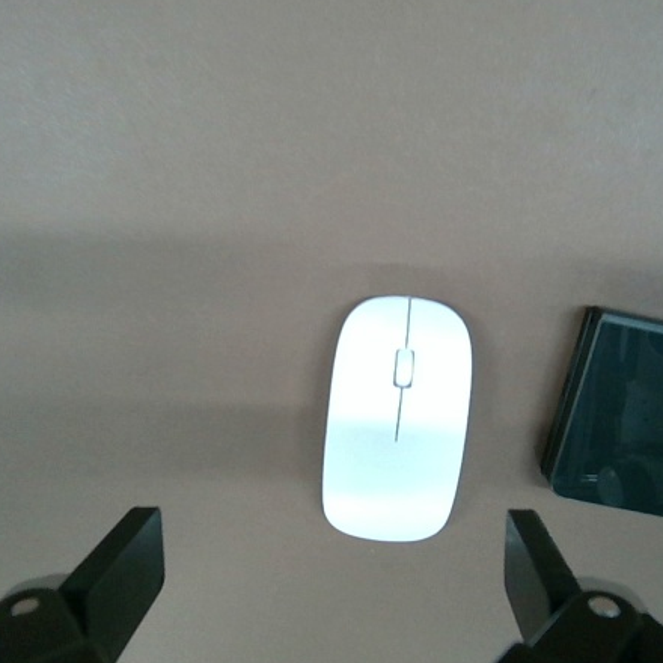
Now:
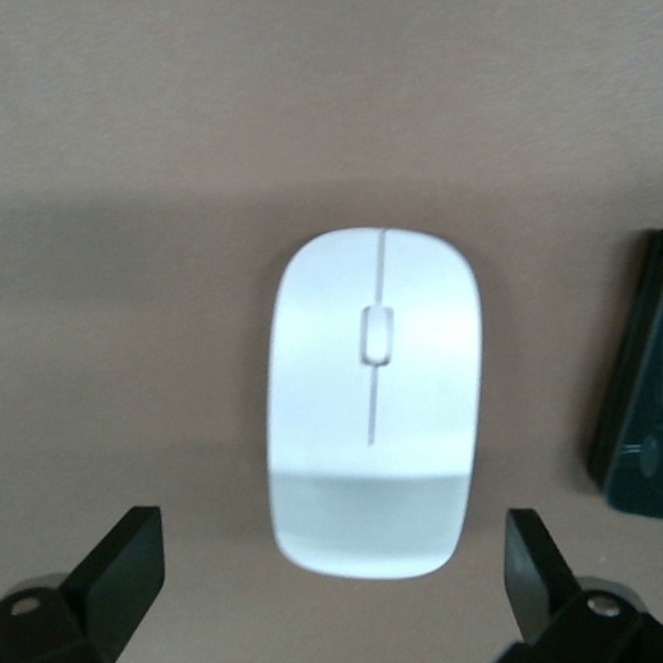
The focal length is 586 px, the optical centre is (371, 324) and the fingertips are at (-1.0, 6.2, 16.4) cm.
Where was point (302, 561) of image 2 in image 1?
[335, 525]
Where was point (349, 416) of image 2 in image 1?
[382, 420]
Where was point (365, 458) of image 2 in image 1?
[391, 451]
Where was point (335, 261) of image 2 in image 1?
[378, 316]
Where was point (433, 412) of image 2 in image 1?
[438, 422]
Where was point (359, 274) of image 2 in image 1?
[394, 326]
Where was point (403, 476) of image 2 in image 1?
[415, 465]
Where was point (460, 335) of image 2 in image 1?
[459, 371]
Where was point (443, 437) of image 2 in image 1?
[445, 440]
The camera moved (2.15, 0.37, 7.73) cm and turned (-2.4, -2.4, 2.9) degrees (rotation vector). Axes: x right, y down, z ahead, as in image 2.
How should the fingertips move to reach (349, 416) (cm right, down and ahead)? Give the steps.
Match in image 1: (382, 420)
Lens distortion: small
With the camera's turn undone = (382, 420) rotated by (2.4, 2.4, -2.9) degrees = (411, 394)
Shift in x = 411 - 349 = 62 px
Pixels from centre = 411 - 371 = 40 px
Depth = (focal length * move right - pixels from centre * move ahead) / shift = (586 * 2.15 - 40 * 7.73) / 62 = (1259.9 - 309.2) / 62 = 950.7 / 62 = 15.3 cm
Right of the camera = (x - centre x) * depth / focal length = (349 - 371) * 15.3 / 586 = -0.6 cm
Down from the camera = (y - centre y) * depth / focal length = (416 - 324) * 15.3 / 586 = 2.4 cm
From the fingertips = (right, down, depth) - fingertips = (-0.6, 2.4, 15.3) - (-1.0, 6.2, 16.4) = (0.4, -3.8, -1.1) cm
Between the fingers? no
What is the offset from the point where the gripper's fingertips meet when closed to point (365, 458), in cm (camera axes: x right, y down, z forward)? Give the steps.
Match in image 1: (391, 451)
Lens distortion: small
With the camera's turn undone = (391, 451) rotated by (2.4, 2.4, -2.9) degrees = (421, 424)
Shift in x = 421 - 365 = 56 px
Pixels from centre = 421 - 371 = 50 px
Depth = (focal length * move right - pixels from centre * move ahead) / shift = (586 * 2.15 - 50 * 7.73) / 56 = (1259.9 - 386.5) / 56 = 873.4 / 56 = 15.6 cm
Right of the camera = (x - centre x) * depth / focal length = (365 - 371) * 15.6 / 586 = -0.2 cm
Down from the camera = (y - centre y) * depth / focal length = (458 - 324) * 15.6 / 586 = 3.6 cm
From the fingertips = (right, down, depth) - fingertips = (-0.2, 3.6, 15.6) - (-1.0, 6.2, 16.4) = (0.8, -2.6, -0.8) cm
Between the fingers? no
